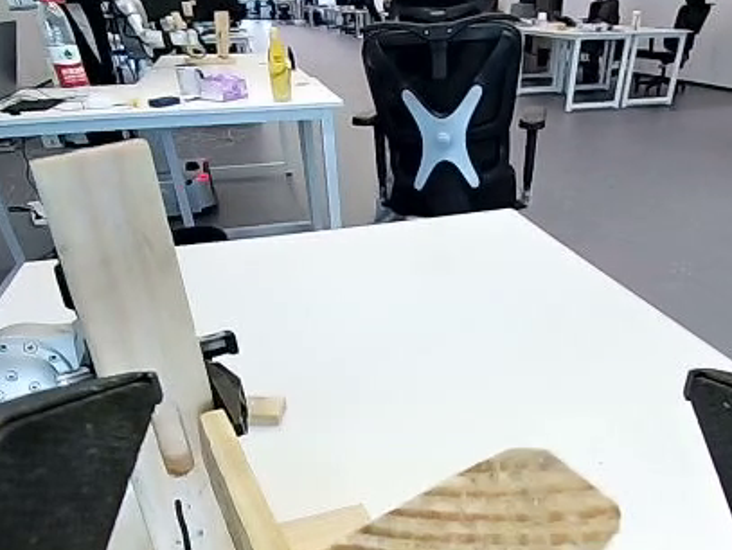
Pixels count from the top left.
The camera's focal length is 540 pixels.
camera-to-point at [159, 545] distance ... 24.1cm
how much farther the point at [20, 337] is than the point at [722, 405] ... 22.6cm
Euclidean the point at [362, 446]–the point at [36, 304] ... 54.1cm
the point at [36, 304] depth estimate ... 74.6cm
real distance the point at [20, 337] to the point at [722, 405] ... 33.1cm
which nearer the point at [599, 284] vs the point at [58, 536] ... the point at [58, 536]
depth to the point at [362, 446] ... 41.9cm
